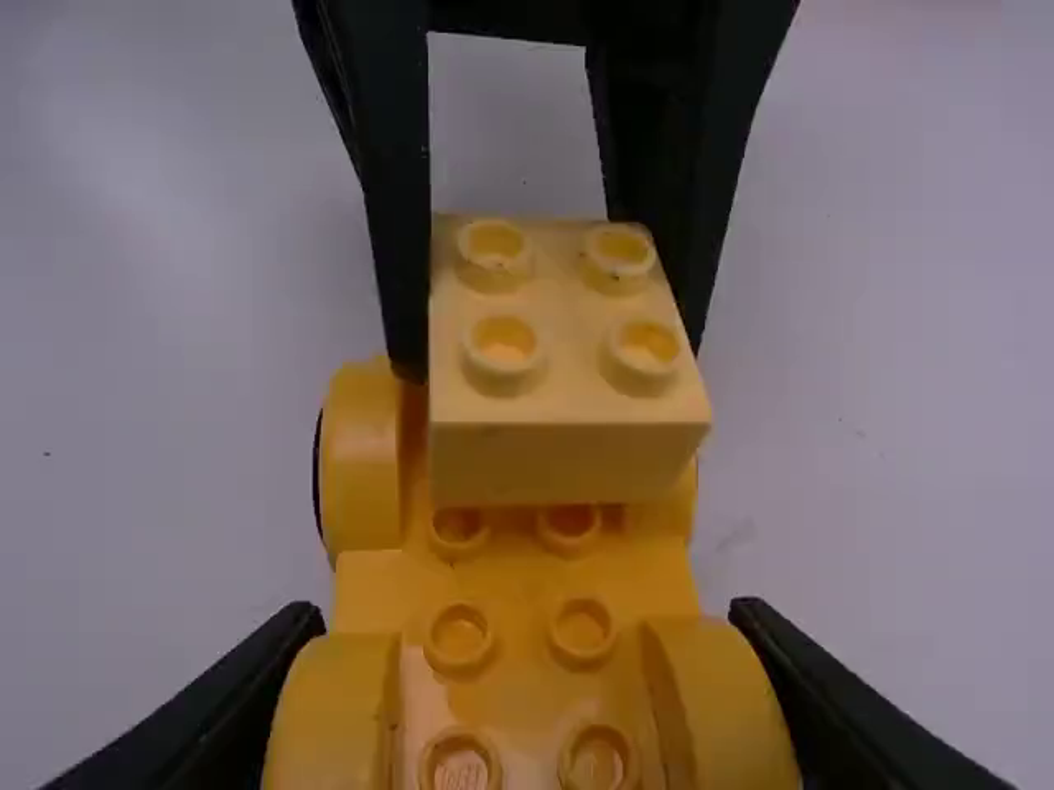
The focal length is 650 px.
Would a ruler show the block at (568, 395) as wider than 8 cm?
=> No
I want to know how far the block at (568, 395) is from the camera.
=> 0.074 m
